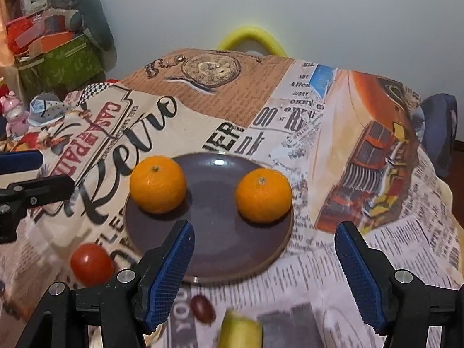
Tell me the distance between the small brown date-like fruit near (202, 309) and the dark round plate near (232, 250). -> ~0.076 m
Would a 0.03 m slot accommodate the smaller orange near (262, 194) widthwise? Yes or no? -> no
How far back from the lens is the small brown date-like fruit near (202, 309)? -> ~0.195 m
